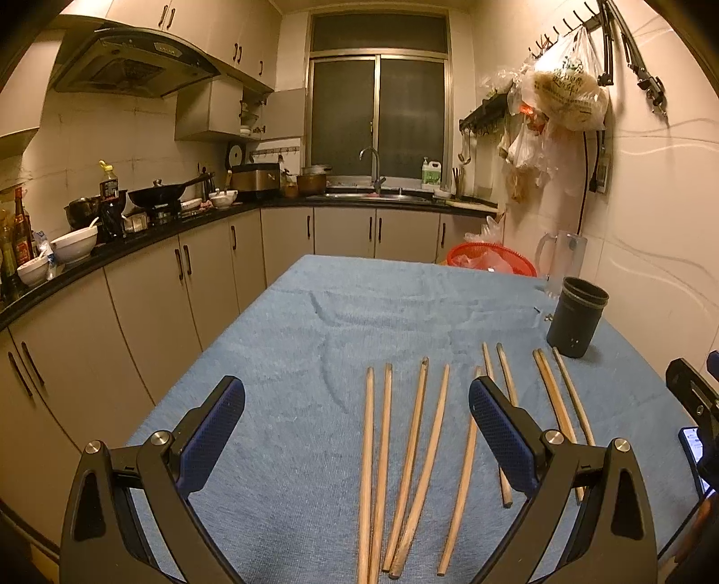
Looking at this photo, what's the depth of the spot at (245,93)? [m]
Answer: 1.551 metres
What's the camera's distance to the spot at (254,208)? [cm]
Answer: 148.7 centimetres
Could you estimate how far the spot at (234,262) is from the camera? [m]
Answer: 1.366 metres
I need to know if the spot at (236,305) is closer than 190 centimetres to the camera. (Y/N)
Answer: Y
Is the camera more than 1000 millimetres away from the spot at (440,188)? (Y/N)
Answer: Y
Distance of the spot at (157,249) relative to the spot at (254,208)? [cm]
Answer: 78.4 centimetres
